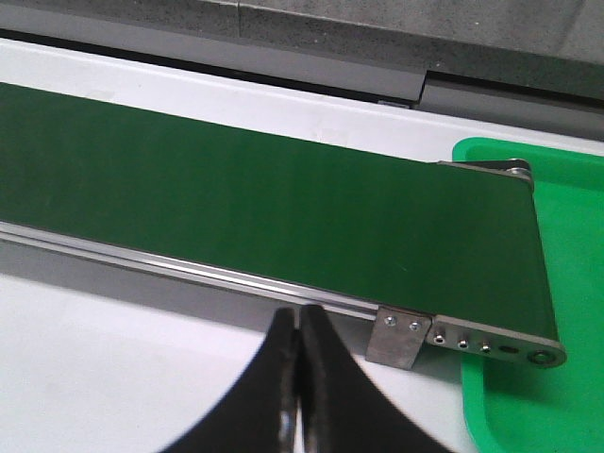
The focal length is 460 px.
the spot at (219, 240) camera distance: 32.1 cm.
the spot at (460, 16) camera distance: 52.8 cm.
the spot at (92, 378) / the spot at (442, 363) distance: 24.7 cm.
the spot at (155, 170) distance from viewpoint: 36.3 cm.
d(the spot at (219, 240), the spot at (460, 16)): 39.6 cm.
